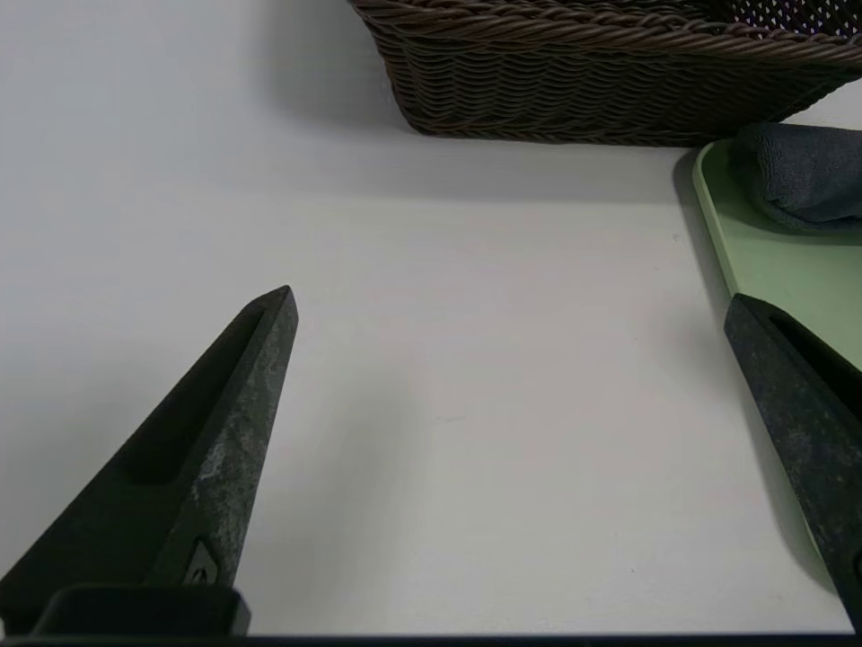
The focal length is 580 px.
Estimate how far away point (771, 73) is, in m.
0.291
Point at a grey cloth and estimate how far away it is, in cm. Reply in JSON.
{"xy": [834, 181], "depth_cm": 30.8}
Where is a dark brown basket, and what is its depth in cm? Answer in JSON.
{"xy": [655, 73], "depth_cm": 29.3}
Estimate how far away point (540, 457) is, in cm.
25.5
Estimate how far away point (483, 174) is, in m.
0.338
